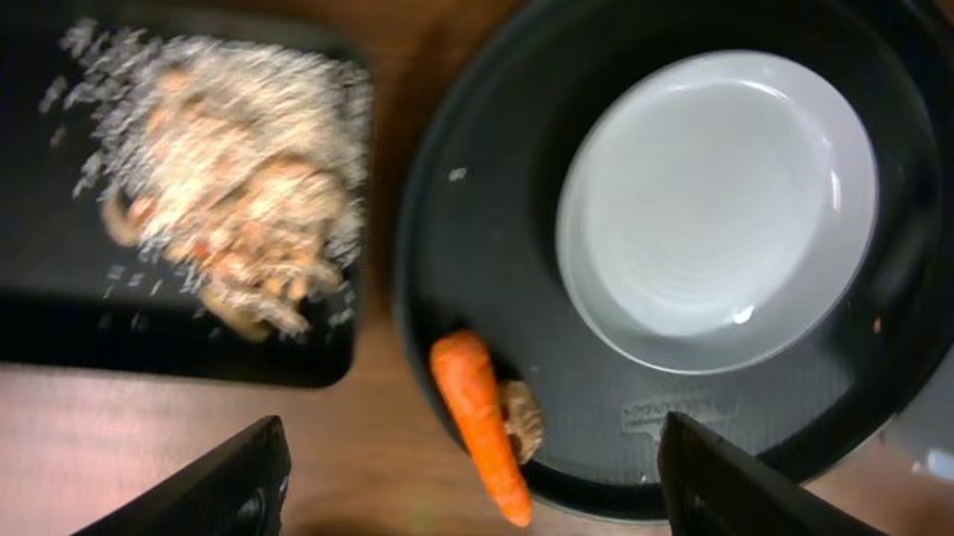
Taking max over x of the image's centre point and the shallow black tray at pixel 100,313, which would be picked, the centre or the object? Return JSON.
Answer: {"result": "the centre"}
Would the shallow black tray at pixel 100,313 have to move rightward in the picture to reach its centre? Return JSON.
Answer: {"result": "yes"}
